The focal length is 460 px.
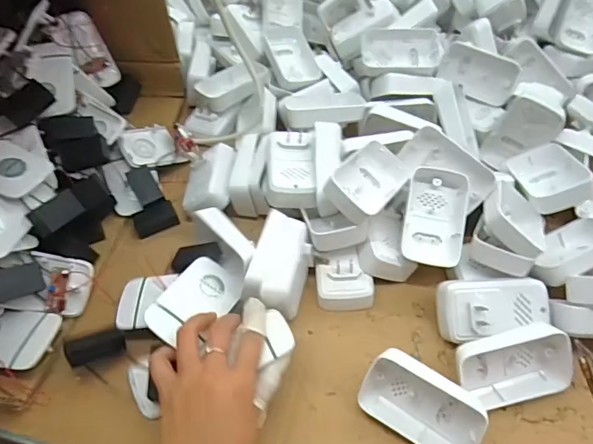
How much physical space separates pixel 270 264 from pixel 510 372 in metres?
0.232

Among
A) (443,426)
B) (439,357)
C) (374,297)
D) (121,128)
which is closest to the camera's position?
(443,426)

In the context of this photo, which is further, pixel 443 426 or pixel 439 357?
pixel 439 357

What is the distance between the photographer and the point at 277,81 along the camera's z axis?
2.053 feet

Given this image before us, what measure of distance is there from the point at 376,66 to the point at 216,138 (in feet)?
0.746

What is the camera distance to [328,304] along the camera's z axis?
1.519 ft

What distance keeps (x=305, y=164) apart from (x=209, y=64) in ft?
0.893

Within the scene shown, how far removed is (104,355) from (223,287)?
12.6 centimetres

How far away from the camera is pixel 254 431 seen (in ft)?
1.180

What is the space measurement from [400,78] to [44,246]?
441 millimetres

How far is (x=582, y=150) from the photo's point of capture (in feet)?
1.659

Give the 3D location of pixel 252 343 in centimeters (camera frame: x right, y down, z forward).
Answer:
(-3.6, 9.9, 37.6)

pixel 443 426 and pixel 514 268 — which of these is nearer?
pixel 443 426

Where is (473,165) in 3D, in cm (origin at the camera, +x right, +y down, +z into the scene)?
(18.1, -5.8, 47.3)

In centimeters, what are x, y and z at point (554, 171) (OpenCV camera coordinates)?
(28.0, -5.5, 50.0)

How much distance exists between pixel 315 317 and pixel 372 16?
16.03 inches

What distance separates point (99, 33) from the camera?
0.617m

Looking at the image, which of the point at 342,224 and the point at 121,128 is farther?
the point at 121,128

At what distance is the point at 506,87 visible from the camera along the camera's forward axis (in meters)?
0.587

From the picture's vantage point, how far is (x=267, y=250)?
43.7 centimetres

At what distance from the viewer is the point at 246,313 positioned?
41.0 cm

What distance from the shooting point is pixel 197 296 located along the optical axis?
432mm

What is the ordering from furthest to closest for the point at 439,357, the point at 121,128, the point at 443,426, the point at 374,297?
the point at 121,128, the point at 374,297, the point at 439,357, the point at 443,426
